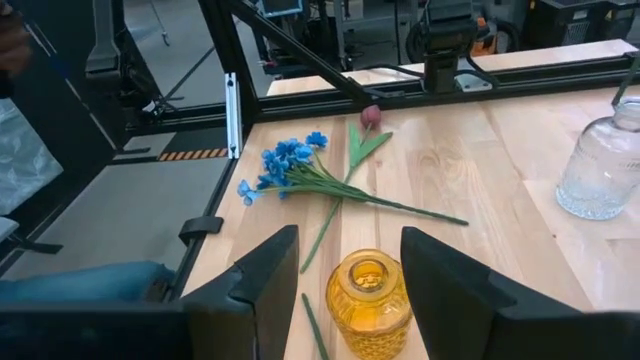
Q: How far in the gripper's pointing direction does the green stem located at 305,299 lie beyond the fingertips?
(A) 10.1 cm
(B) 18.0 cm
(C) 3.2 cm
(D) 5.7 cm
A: B
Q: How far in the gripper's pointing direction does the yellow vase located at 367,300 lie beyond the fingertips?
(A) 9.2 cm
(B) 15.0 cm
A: A
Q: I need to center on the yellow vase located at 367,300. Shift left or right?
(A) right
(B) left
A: A
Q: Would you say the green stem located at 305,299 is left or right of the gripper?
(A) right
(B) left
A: B
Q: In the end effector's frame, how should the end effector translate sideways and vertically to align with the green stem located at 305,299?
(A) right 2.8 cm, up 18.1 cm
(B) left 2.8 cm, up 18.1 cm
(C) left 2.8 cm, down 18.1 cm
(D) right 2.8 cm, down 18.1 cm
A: C
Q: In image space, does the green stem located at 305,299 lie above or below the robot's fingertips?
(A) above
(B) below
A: B
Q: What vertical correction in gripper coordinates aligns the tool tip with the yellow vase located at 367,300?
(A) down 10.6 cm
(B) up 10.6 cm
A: A
